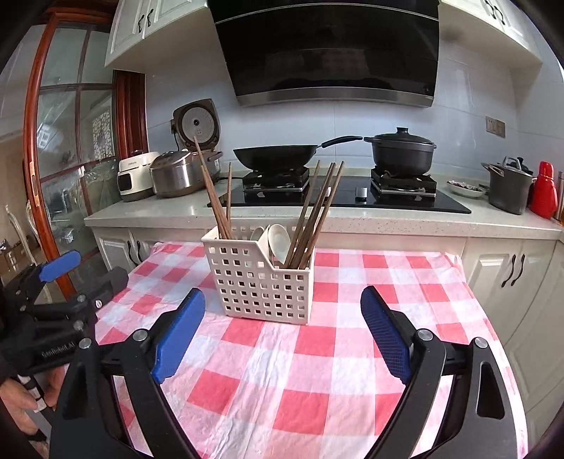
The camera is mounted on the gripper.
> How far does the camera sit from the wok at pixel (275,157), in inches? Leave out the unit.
25.9
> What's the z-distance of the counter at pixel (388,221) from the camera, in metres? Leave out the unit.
0.450
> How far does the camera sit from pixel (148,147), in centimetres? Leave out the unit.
116.4
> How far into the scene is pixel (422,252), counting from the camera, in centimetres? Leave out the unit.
47.1
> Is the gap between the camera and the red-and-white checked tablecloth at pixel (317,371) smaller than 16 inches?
Yes
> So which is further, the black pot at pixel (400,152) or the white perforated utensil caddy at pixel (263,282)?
black pot
